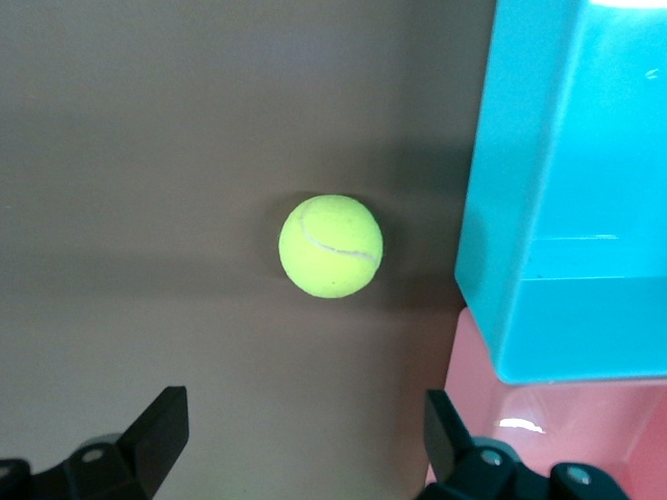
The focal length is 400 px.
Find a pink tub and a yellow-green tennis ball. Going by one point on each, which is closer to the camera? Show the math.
Pink tub: at (542, 438), depth: about 40.3 cm
Yellow-green tennis ball: at (330, 246), depth: about 24.4 cm
Depths: 24.4 < 40.3
Answer: yellow-green tennis ball
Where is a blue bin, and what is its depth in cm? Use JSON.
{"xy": [563, 208], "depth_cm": 30.7}
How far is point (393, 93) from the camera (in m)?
0.261
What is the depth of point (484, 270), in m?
0.247
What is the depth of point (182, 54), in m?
0.242
